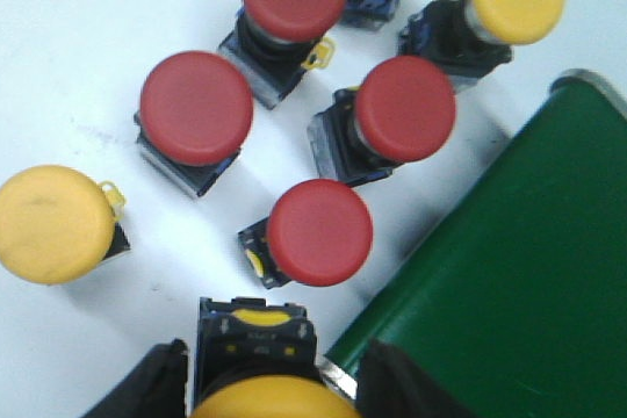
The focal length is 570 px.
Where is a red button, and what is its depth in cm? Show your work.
Pixel: (196, 98)
Edges: (196, 51), (196, 165)
Size in the image = 165 - 51 = 114 px
Real size ~ 3.8 cm
Depth = focal length * real size / size in the image = 570 * 3.8 / 114 = 19.0 cm
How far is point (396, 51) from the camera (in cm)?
28.7
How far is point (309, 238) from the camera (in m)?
0.198
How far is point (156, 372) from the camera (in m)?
0.110
